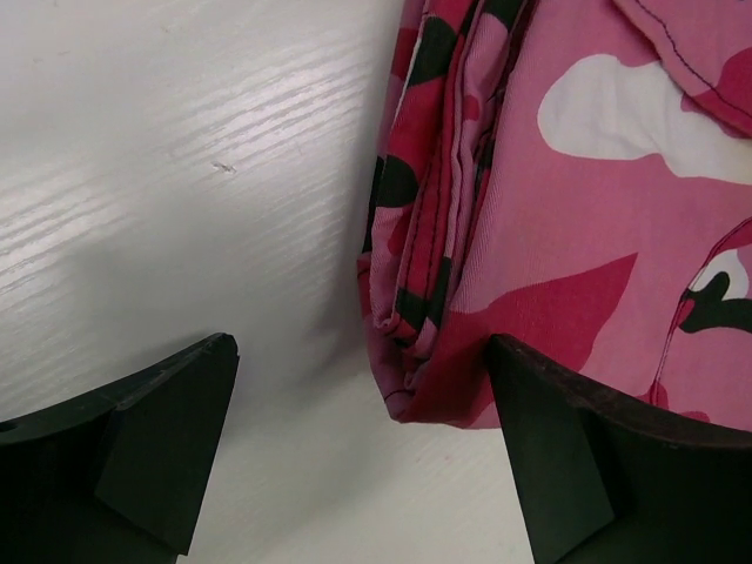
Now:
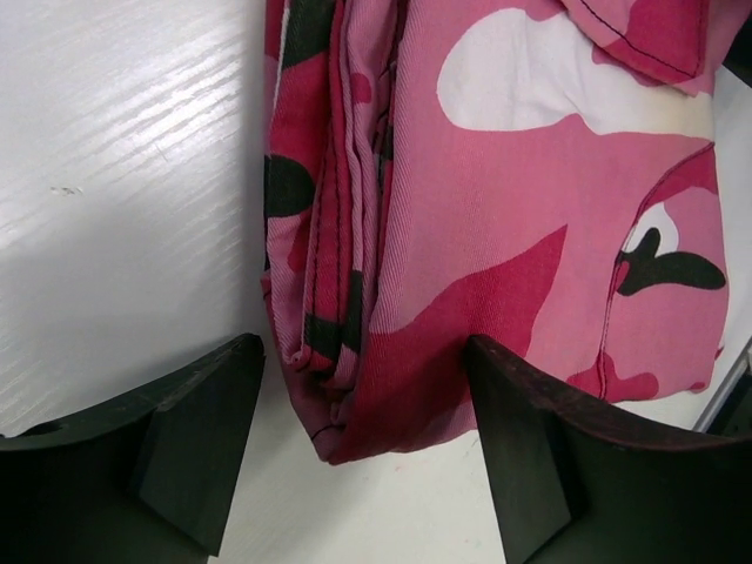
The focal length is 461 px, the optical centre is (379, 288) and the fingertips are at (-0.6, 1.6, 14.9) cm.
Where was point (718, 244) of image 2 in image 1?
out of view
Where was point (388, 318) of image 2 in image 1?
[467, 300]
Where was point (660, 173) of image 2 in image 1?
[737, 221]
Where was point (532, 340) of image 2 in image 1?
[592, 353]
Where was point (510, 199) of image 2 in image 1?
[587, 220]
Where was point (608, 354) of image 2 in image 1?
[662, 385]
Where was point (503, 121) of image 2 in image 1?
[590, 150]
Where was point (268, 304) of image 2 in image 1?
[363, 280]
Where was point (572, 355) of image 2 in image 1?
[627, 378]
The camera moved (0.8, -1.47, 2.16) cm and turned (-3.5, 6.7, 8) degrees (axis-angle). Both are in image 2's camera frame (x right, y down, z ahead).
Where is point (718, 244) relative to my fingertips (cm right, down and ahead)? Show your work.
Match in image 1: out of view, so can't triangulate
Depth ~ 22.4 cm
Right of the camera ~ 16.7 cm
Down from the camera ~ -2.2 cm
From the fingertips = (right, down, depth) - fingertips = (16.7, -2.2, 22.4) - (-0.6, 1.6, 14.9) = (17.3, -3.8, 7.5) cm
Between the fingers? no
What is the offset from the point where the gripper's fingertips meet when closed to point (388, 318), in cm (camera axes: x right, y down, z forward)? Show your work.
Match in image 1: (467, 300)
Lens distortion: small
Without the rotation = (467, 300) rotated by (3.5, -6.7, -8) degrees = (411, 263)
Parallax in y = 263 - 318 = -55 px
Pixels from centre = 263 - 288 = -25 px
Depth = (focal length * move down - pixels from centre * move ahead) / parallax = (461 * (-1.47) - (-25) * 2.16) / (-55) = (-677.67 - (-54)) / (-55) = -623.67 / (-55) = 11.3 cm
Right of the camera = (x - centre x) * depth / focal length = (388 - 379) * 11.3 / 461 = 0.2 cm
Down from the camera = (y - centre y) * depth / focal length = (318 - 288) * 11.3 / 461 = 0.7 cm
From the fingertips = (right, down, depth) - fingertips = (0.2, 0.7, 11.3) - (-0.6, 1.6, 14.9) = (0.8, -0.9, -3.6) cm
Between the fingers? no
